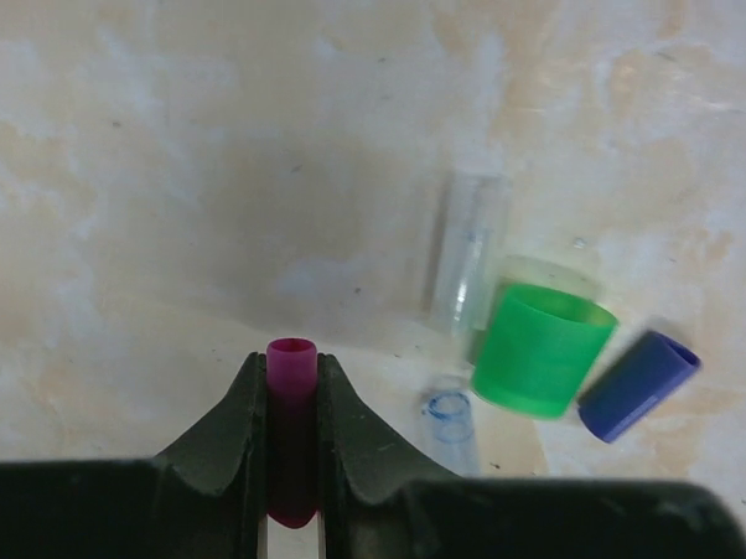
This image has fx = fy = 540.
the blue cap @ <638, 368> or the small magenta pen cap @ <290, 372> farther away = The blue cap
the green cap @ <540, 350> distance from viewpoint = 132mm
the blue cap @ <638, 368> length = 32mm
